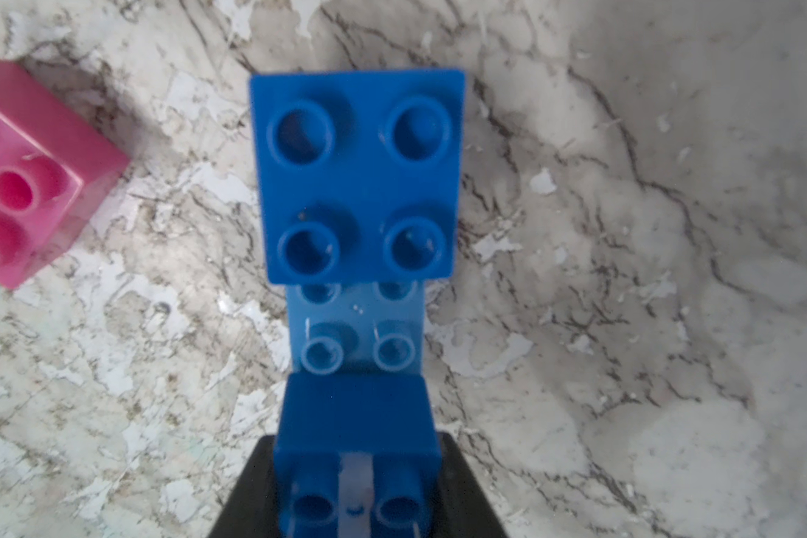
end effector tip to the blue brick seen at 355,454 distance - 2.6 cm.
